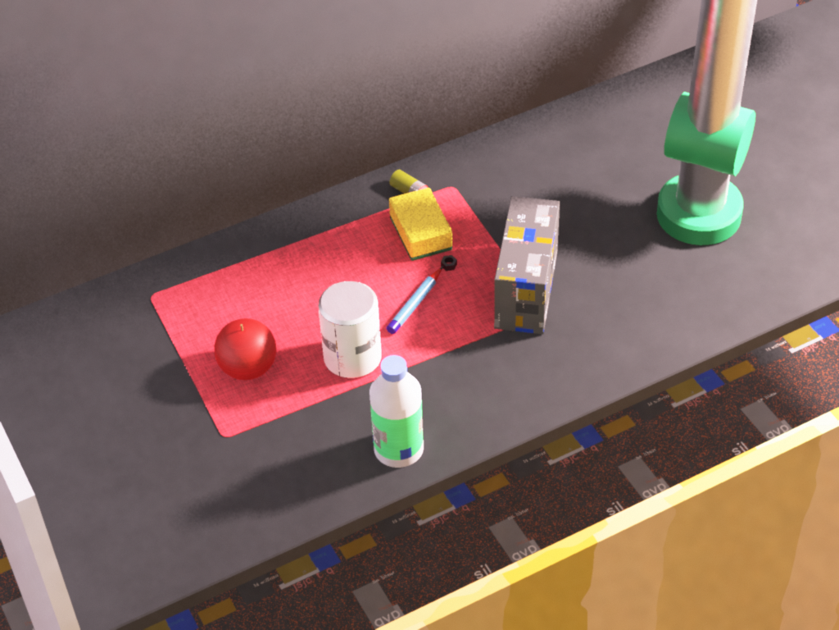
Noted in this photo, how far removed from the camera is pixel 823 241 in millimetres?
2290

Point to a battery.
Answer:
(405, 182)

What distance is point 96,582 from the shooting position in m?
1.957

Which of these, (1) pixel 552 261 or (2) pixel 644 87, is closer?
(1) pixel 552 261

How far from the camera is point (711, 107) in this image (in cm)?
213.9

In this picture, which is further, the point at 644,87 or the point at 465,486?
the point at 465,486

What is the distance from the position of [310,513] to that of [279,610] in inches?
40.97

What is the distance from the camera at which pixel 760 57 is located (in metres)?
2.551

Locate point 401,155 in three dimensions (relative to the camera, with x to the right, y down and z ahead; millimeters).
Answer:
(-30, -261, 2750)

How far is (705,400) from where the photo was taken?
3.297m

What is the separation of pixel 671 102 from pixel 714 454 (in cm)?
94.5

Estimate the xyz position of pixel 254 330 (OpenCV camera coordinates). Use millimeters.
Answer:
(-208, 20, 2113)

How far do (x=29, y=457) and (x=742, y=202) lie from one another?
1.007m

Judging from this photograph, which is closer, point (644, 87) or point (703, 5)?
point (703, 5)

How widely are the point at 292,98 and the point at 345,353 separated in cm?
58.6

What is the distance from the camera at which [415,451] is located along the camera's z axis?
2.046 meters

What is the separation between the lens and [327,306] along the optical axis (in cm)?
208.5

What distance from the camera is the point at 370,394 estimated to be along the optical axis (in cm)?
198.9

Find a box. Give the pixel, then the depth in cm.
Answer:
(526,265), 214.1 cm
